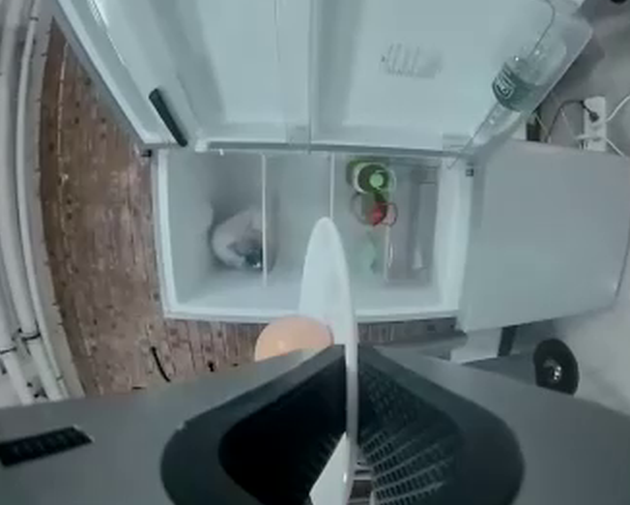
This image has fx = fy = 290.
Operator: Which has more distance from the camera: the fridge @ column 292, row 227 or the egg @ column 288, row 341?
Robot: fridge
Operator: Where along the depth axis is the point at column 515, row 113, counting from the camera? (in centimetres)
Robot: 35
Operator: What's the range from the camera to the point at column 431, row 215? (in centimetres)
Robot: 81
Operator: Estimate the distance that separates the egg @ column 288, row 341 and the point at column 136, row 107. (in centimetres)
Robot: 54
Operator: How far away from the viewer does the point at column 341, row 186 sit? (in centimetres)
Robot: 107
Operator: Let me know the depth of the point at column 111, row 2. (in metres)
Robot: 0.25
